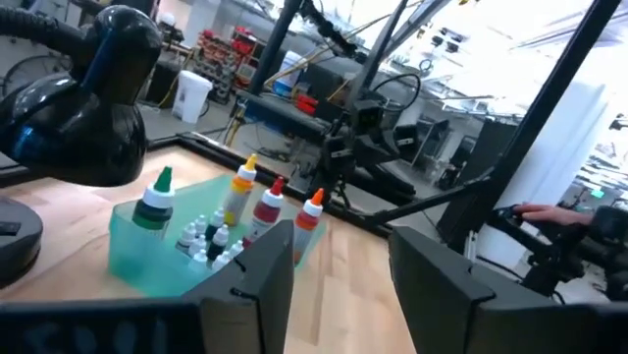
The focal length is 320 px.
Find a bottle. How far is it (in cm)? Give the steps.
Location: (151, 216)
Edges: (146, 229), (168, 166)
Span in pixels = √((168 - 146)² + (229 - 166)²) = 67 px
Actual span ≈ 7.1 cm
Depth = focal length × actual span / span in pixels = 320 × 7.1 / 67 = 33.9 cm
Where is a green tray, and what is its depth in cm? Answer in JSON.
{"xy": [149, 264], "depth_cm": 32.2}
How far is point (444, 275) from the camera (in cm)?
7.2
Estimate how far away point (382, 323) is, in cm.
46.7
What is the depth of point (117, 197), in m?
0.466
